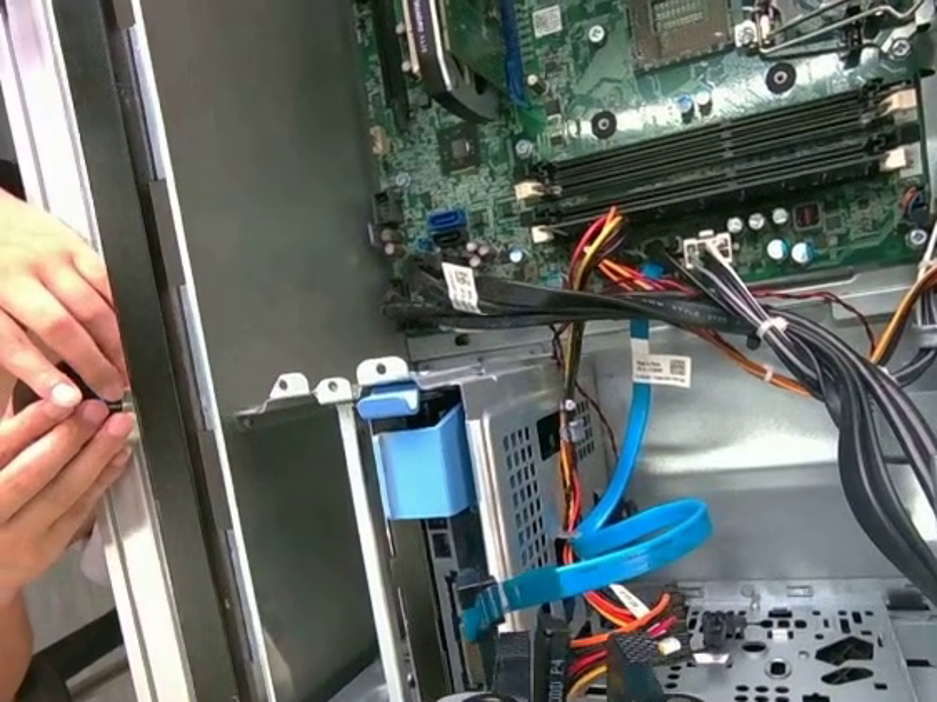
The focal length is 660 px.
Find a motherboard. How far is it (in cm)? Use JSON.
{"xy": [754, 120], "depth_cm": 26.8}
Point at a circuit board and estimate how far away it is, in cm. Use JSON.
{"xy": [661, 65], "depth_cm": 28.3}
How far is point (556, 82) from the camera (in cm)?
30.1
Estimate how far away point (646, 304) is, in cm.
23.9
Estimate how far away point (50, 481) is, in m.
0.400
